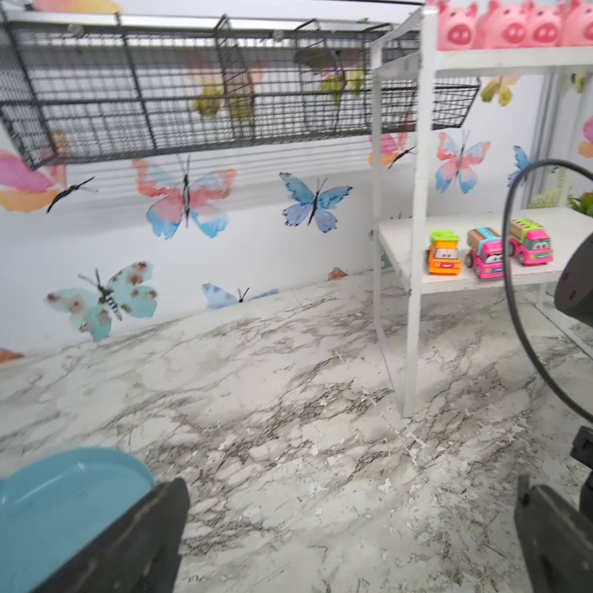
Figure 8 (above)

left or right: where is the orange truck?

right

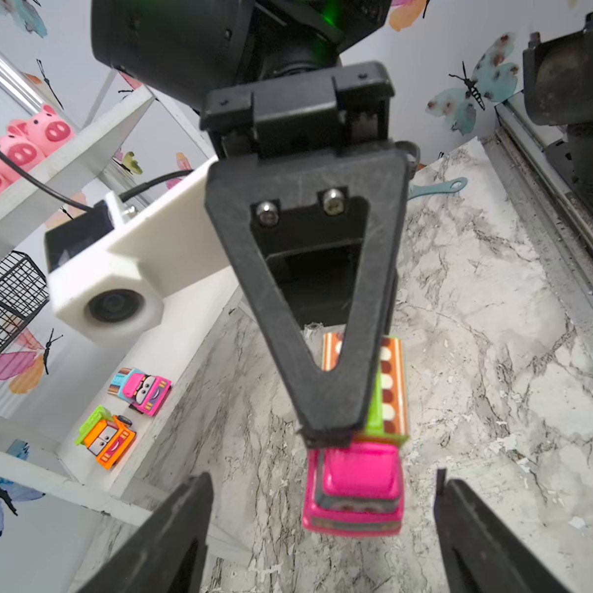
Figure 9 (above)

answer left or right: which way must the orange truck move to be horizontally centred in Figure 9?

right

